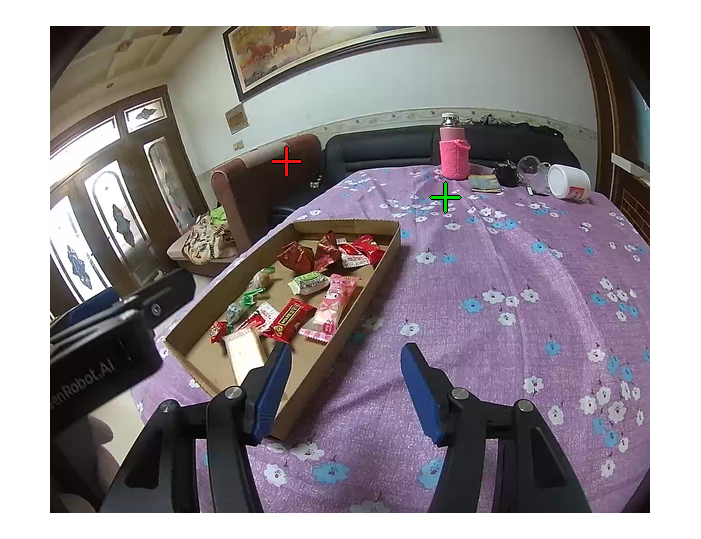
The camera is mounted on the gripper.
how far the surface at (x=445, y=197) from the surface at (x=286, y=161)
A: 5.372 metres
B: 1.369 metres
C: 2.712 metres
B
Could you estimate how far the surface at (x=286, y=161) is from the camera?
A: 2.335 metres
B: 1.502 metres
B
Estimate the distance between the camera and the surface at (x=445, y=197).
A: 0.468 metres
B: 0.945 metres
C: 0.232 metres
A
